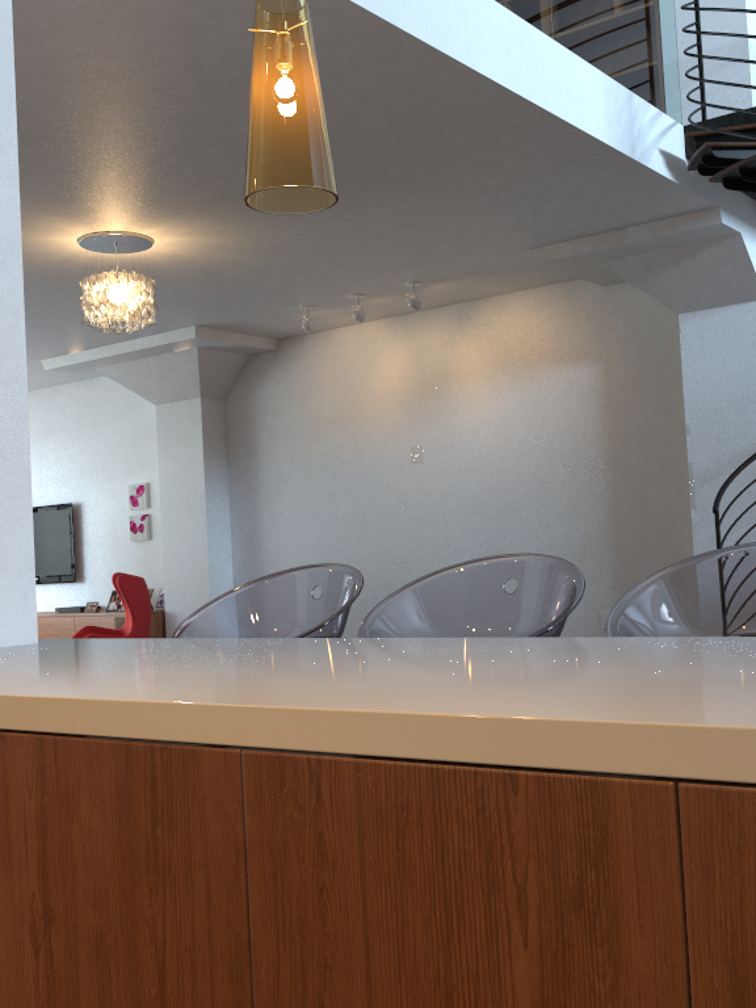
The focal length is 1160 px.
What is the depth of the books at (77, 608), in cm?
1177.1
